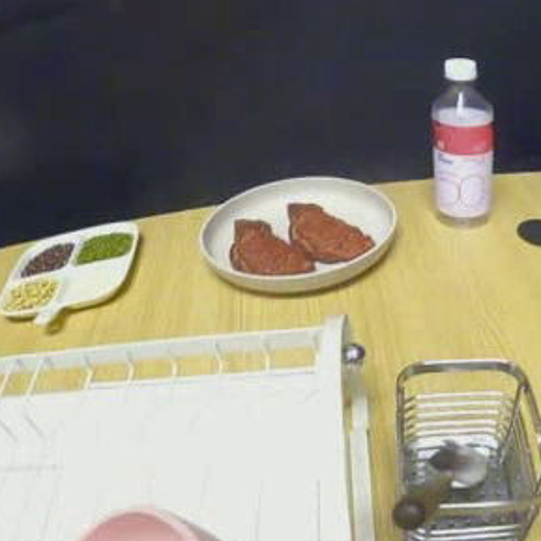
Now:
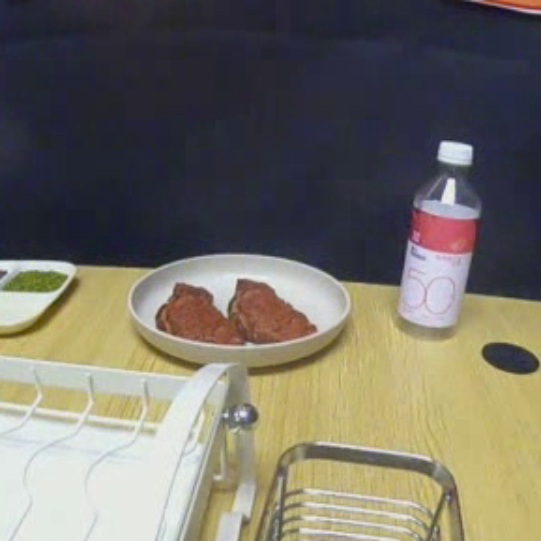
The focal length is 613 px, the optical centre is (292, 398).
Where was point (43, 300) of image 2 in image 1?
[121, 264]
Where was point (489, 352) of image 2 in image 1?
[524, 231]
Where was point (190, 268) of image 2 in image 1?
[243, 203]
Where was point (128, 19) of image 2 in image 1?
out of view
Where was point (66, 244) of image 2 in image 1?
[113, 203]
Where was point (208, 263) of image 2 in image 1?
[258, 194]
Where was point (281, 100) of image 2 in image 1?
[277, 34]
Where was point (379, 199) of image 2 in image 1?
[387, 102]
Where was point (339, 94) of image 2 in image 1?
[330, 20]
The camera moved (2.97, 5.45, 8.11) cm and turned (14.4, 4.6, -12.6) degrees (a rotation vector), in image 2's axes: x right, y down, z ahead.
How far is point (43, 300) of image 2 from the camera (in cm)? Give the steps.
Match in image 1: (121, 264)
Lens distortion: too large to triangulate
Estimated depth ≈ 51.3 cm
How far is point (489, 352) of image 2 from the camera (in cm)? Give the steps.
Match in image 1: (524, 231)
Lens distortion: too large to triangulate
Estimated depth ≈ 49.6 cm
